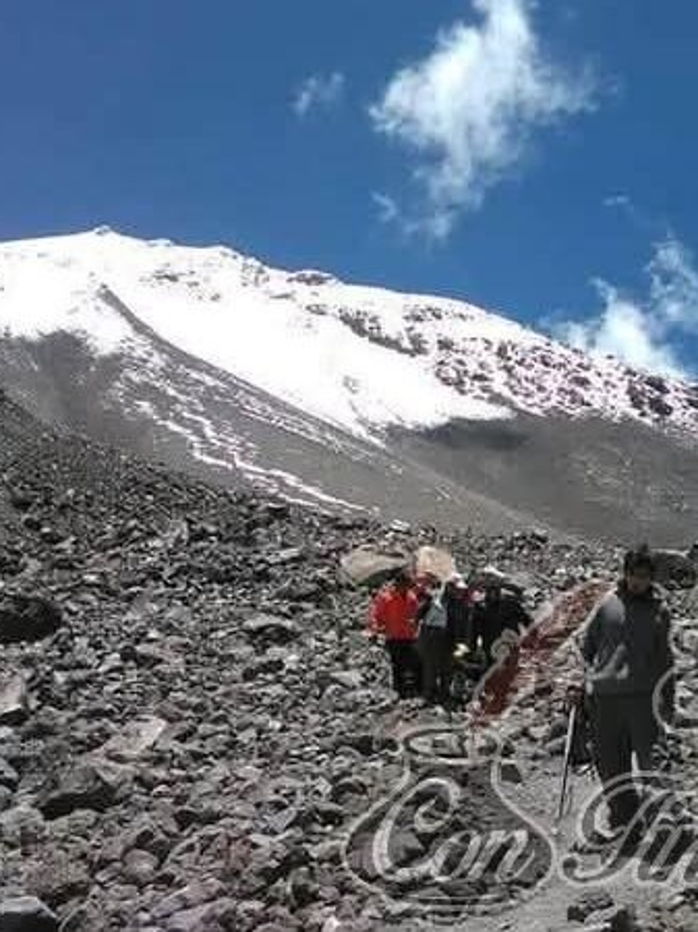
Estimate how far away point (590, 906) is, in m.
7.590
